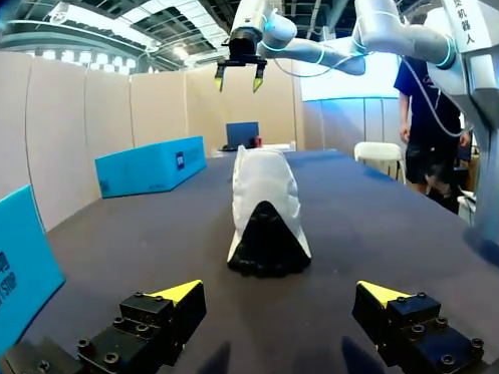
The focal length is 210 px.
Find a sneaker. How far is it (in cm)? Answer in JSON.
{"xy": [264, 211], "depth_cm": 18.4}
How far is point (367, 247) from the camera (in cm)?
24.9
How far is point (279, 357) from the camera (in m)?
0.122
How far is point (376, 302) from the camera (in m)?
0.080
